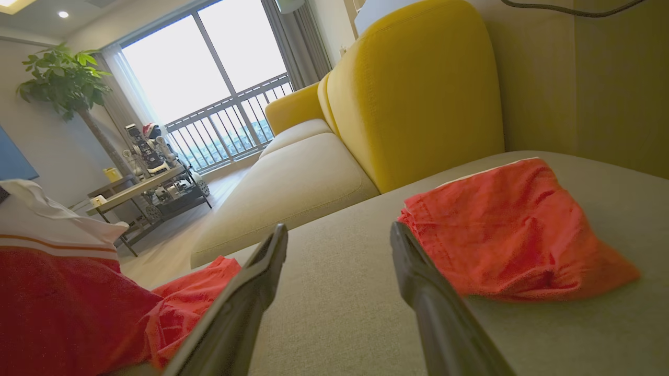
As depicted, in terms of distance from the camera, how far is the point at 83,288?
0.280m

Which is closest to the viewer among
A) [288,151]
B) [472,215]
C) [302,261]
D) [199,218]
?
[472,215]

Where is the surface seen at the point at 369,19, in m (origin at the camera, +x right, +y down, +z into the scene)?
(0.162, -0.769, 1.189)

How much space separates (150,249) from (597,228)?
7.299 feet

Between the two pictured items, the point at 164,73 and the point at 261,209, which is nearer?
the point at 261,209

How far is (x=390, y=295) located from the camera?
0.840ft

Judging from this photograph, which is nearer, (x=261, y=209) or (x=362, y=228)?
(x=362, y=228)

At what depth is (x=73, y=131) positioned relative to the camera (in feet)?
7.656

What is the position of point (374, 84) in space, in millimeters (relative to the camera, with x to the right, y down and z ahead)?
(78, -196, 503)

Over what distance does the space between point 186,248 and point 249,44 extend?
7.677 feet

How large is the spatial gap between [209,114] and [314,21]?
1607mm

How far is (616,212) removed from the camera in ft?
0.847

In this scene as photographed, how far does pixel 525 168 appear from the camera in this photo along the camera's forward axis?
273mm

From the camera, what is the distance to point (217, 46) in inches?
112.67

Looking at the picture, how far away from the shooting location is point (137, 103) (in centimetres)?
283.7

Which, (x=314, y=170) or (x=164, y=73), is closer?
(x=314, y=170)

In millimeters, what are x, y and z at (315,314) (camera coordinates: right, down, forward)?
(-20, 135, 270)

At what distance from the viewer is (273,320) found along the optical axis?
0.282m

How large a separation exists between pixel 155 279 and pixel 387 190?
138.4 cm

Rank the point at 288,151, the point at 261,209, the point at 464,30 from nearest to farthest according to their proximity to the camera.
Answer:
the point at 464,30 < the point at 261,209 < the point at 288,151

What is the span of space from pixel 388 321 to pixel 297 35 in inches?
120.74

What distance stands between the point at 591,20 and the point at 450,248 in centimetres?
36.4

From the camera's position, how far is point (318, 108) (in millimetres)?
2327
